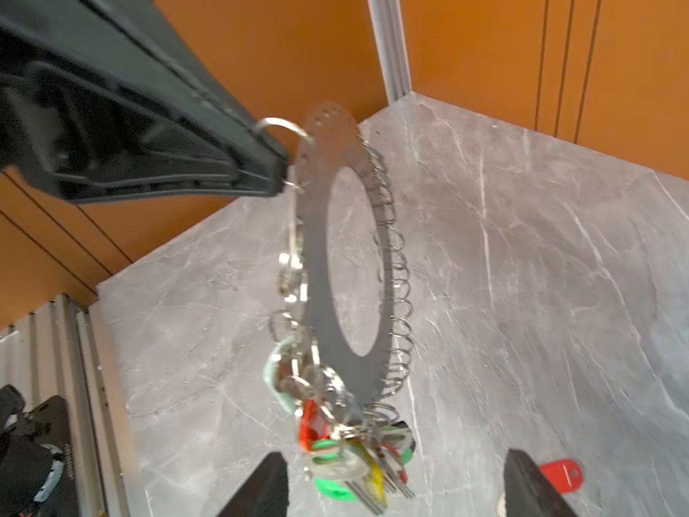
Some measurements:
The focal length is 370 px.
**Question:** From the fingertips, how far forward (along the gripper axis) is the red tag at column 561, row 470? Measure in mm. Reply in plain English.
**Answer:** In the gripper's forward direction, the gap from the tips to the red tag at column 561, row 470 measures 133 millimeters.

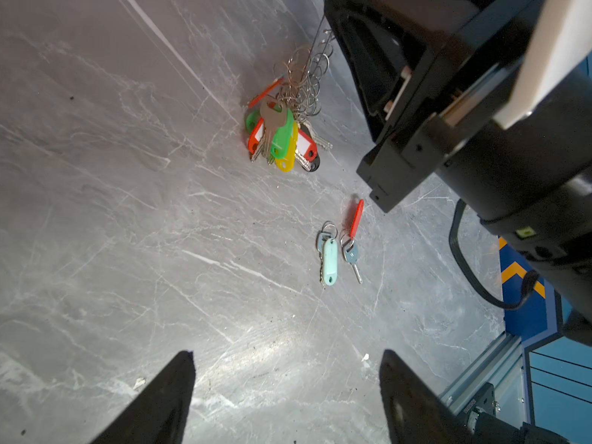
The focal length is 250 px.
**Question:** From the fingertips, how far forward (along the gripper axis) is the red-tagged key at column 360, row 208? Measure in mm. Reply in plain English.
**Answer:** In the gripper's forward direction, the gap from the tips to the red-tagged key at column 360, row 208 measures 215 millimeters.

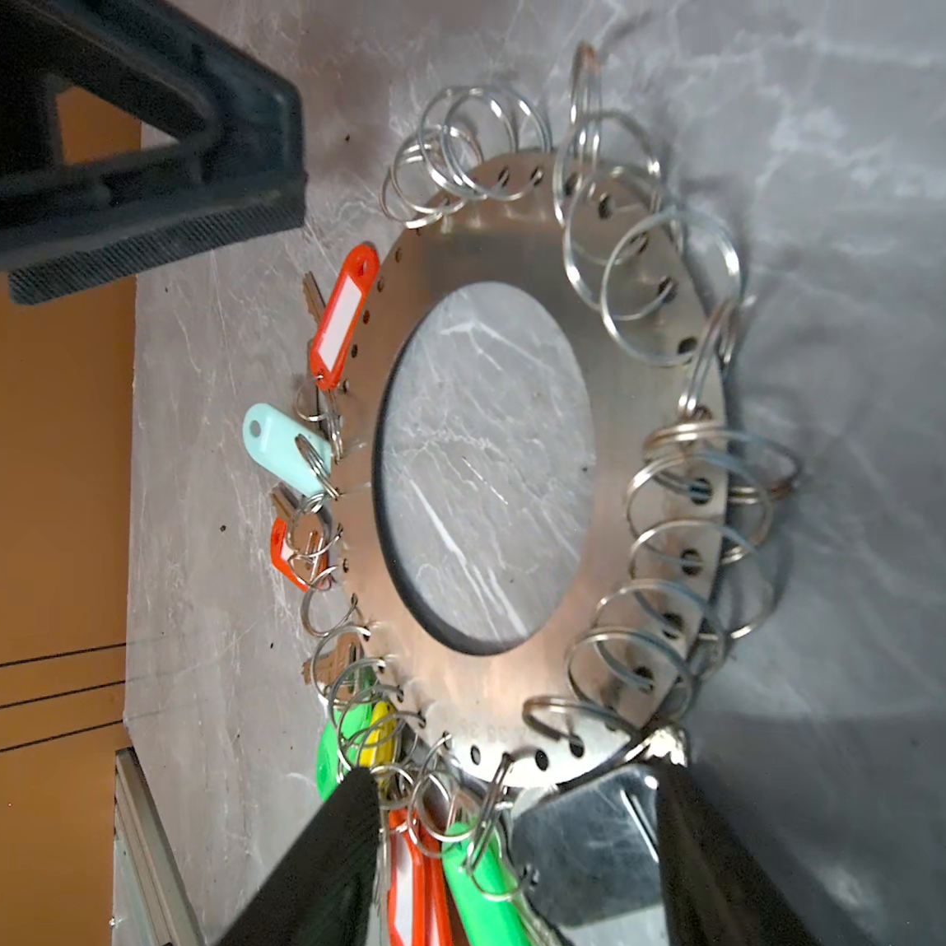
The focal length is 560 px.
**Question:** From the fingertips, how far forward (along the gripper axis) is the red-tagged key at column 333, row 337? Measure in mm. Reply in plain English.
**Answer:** In the gripper's forward direction, the gap from the tips to the red-tagged key at column 333, row 337 measures 124 millimeters.

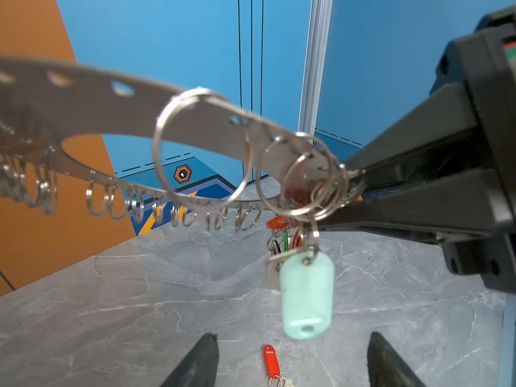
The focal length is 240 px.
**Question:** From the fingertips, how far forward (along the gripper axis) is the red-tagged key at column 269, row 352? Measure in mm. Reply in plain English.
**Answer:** In the gripper's forward direction, the gap from the tips to the red-tagged key at column 269, row 352 measures 186 millimeters.

